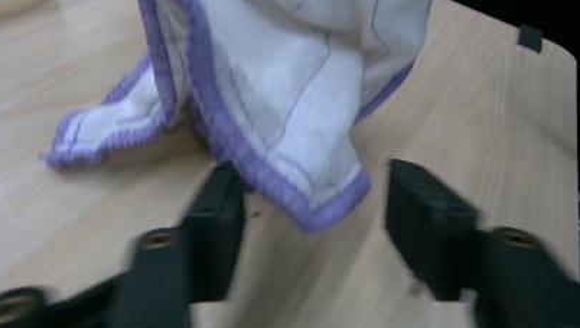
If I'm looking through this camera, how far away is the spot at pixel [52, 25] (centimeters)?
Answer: 19.2 cm
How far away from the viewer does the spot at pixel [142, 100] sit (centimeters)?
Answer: 14.8 cm
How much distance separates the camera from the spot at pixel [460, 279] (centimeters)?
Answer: 7.0 cm
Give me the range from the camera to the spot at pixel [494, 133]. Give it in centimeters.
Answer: 19.7 cm
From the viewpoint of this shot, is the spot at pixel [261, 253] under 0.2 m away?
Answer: yes
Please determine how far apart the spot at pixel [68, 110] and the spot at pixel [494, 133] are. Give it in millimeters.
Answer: 243 mm
